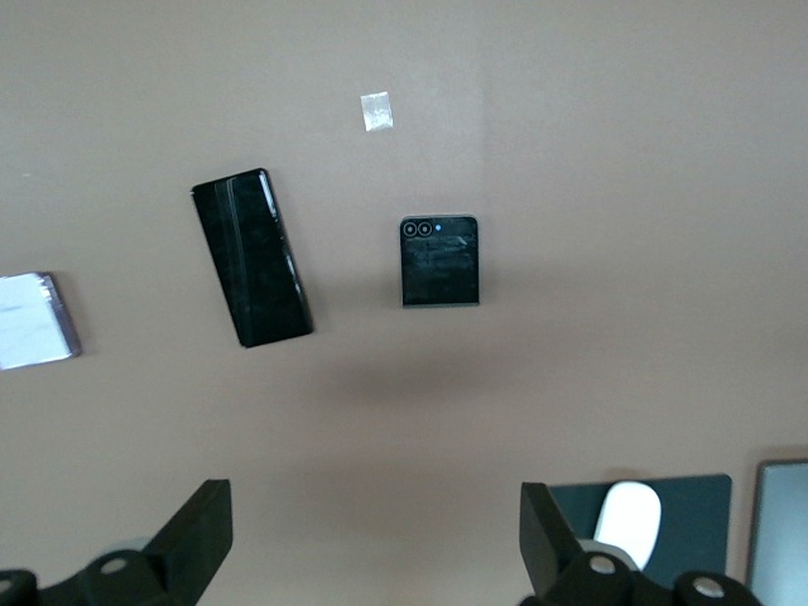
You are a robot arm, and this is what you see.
(1) Left or right of the gripper: the slim phone at (x=236, y=207)?
Solution: Left, I think.
(2) can u tell if the small black phone at (x=438, y=245) is left or right of gripper
Solution: I'm going with right.
(3) What is the projected distance from the fingertips to the small black phone at (x=438, y=245) along the approach direction?
Solution: Estimated 0.290 metres.
(4) How far from the camera would you say the slim phone at (x=236, y=207) is?
Solution: 0.439 metres.
